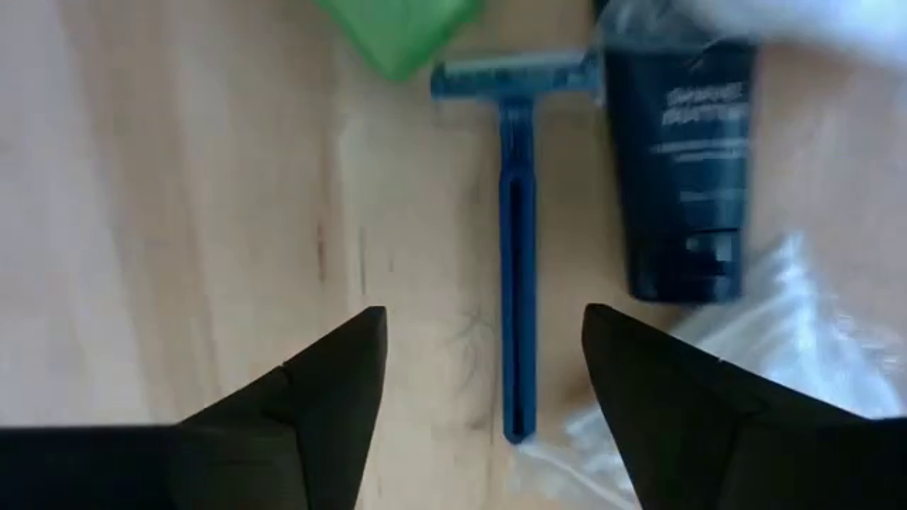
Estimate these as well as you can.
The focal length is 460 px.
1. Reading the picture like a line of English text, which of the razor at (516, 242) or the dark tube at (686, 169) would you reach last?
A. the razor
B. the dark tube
B.
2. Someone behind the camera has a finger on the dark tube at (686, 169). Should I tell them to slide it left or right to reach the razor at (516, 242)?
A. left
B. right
A.
